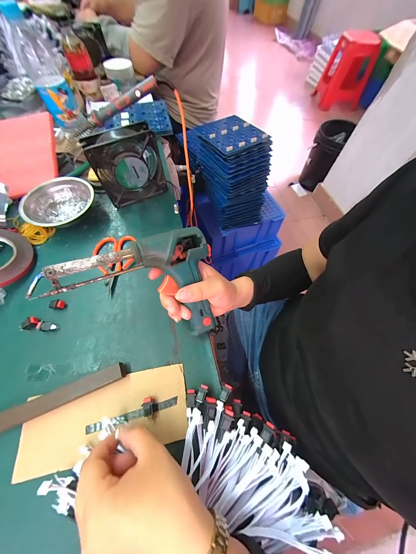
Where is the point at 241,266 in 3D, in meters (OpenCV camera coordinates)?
(0.171, -0.054, 1.001)

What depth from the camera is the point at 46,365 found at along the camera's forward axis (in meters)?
0.27

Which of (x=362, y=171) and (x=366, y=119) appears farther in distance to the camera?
(x=362, y=171)

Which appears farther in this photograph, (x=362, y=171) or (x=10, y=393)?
(x=362, y=171)

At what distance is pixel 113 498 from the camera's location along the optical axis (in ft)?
0.48

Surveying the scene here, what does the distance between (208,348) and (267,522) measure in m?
0.18

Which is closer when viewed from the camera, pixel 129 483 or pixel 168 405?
pixel 129 483

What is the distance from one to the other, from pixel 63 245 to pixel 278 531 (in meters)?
0.50

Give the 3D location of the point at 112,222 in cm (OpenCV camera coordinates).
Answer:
(-19.3, -11.1, 39.4)

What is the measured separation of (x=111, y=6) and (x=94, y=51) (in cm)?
28.4

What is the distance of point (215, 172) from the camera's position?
63.2 centimetres

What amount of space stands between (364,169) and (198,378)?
5.045 ft

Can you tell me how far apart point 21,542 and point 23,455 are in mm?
91

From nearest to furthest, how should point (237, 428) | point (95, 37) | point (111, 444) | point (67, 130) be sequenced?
point (111, 444)
point (237, 428)
point (67, 130)
point (95, 37)

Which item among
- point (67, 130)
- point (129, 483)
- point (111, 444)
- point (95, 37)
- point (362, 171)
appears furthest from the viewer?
point (362, 171)

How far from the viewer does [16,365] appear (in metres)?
0.27

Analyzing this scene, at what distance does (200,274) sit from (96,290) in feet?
0.62

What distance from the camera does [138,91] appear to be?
346 millimetres

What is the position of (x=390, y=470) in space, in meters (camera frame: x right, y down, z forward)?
(0.133, 0.141, 0.142)

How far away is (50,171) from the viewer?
41.2cm

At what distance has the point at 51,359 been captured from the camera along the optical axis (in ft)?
0.90

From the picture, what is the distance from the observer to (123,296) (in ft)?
1.05

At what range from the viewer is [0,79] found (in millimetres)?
592
